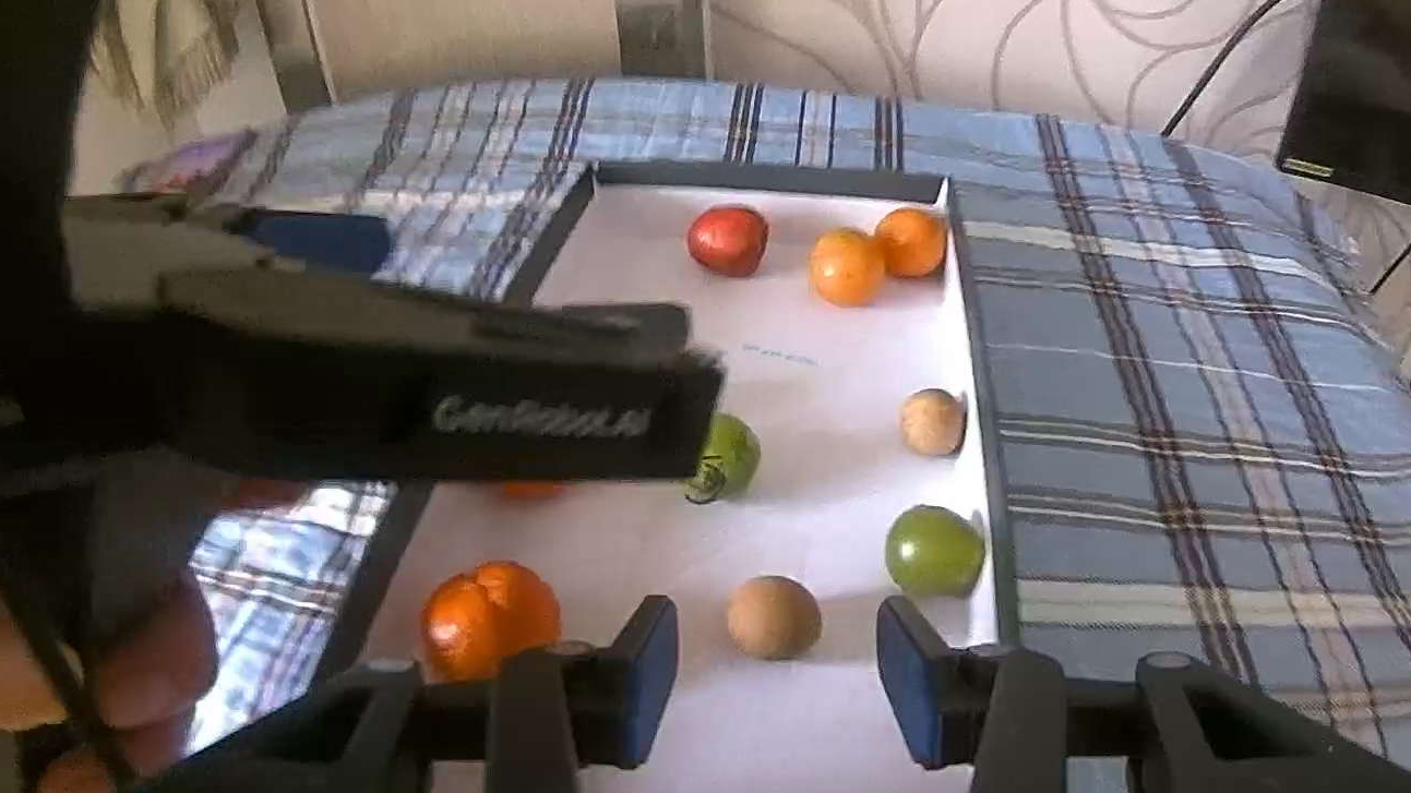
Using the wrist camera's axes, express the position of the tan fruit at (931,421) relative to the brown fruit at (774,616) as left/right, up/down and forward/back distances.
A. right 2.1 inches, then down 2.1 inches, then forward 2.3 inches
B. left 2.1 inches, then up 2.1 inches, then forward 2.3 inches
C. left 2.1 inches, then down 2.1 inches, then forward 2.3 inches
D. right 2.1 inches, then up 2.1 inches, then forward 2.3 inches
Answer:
D
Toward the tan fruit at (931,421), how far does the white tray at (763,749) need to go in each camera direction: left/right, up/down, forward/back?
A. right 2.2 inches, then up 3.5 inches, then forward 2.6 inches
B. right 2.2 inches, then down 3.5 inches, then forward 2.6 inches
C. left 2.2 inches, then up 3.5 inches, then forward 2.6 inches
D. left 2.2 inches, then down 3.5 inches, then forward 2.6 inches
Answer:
A
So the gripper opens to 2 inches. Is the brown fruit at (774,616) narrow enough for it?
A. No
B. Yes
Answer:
B
